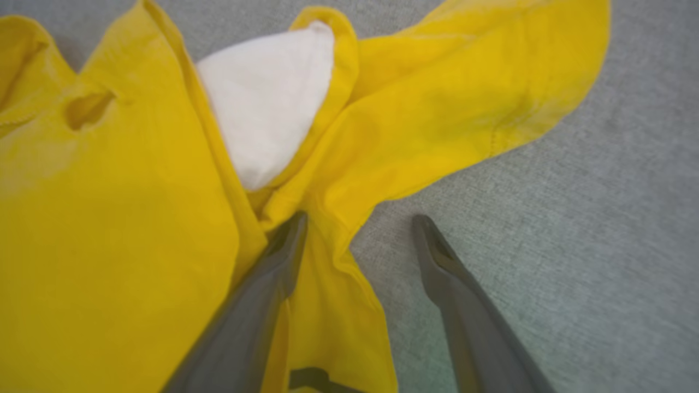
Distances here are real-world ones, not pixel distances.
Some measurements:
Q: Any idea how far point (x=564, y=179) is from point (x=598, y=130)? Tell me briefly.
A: The estimated distance from point (x=598, y=130) to point (x=564, y=179) is 1 in.
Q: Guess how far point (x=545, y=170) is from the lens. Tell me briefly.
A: In camera coordinates, point (x=545, y=170) has a depth of 4 in.
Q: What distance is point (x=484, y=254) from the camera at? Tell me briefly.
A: The distance from the camera to point (x=484, y=254) is 4 in.
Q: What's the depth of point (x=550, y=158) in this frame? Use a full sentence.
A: From where the picture was taken, point (x=550, y=158) is about 4 in away.
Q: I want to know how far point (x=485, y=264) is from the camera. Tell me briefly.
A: The distance between the lens and point (x=485, y=264) is 4 in.
